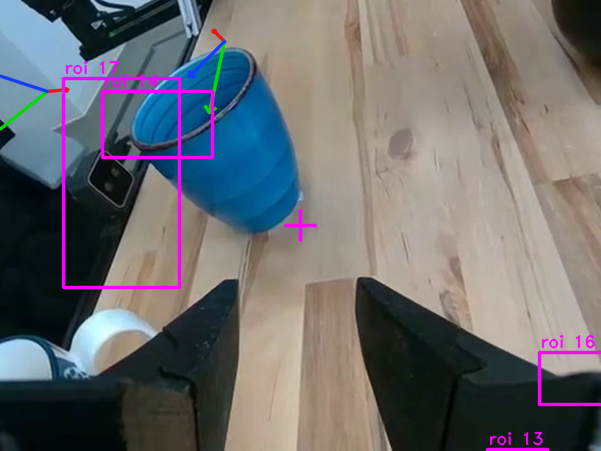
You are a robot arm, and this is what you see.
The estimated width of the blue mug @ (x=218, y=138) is 0.080m.
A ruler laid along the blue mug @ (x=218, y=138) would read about 0.124m.
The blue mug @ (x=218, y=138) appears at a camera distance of 0.220m.
